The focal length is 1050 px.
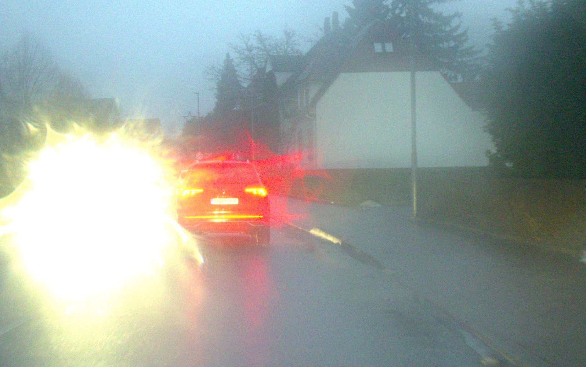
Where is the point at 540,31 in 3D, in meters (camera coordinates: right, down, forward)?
(3.79, -2.24, 15.86)

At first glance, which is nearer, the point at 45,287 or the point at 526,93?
the point at 45,287

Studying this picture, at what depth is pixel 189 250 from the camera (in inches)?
755

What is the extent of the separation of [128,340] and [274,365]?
1.78 meters

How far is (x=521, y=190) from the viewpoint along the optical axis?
17.9 m

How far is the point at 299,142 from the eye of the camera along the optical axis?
6221 cm

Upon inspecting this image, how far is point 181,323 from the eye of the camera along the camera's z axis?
10491 mm

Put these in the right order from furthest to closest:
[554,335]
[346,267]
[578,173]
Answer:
[346,267], [578,173], [554,335]

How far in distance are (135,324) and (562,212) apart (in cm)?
778

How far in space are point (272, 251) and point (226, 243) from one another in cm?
85

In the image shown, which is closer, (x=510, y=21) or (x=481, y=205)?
(x=510, y=21)

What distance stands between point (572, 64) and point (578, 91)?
1.99 meters

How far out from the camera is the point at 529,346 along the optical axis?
8742 mm

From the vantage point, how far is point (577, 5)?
15729 millimetres

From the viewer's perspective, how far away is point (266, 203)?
1927 centimetres

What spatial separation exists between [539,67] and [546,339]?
7.55 metres

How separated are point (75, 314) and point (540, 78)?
8.37 meters

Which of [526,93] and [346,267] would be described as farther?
[346,267]

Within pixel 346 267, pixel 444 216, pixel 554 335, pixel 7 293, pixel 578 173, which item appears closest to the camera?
pixel 554 335

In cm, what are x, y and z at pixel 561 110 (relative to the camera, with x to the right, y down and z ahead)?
(406, -103, 1570)

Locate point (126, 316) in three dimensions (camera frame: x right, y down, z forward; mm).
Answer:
(-1727, 1420, 10973)

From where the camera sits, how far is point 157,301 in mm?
12035

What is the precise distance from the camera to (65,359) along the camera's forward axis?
8591 millimetres
